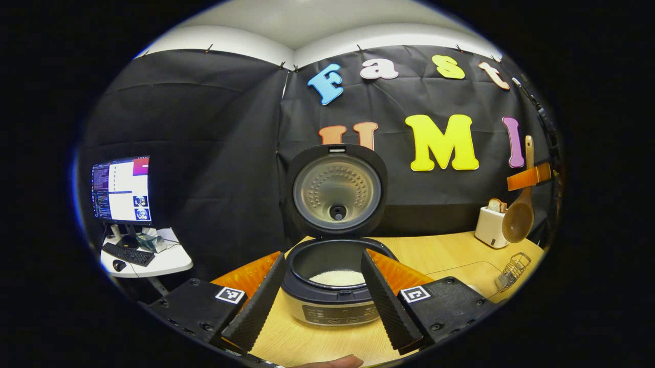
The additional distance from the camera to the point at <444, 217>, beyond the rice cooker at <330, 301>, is 16.4 in.
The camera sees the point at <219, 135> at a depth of 26.0 in.
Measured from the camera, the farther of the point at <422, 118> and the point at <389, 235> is the point at <389, 235>.
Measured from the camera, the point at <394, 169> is 26.9 in away.
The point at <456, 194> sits 21.0 in from the camera.
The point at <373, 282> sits 3.8 in from the camera.
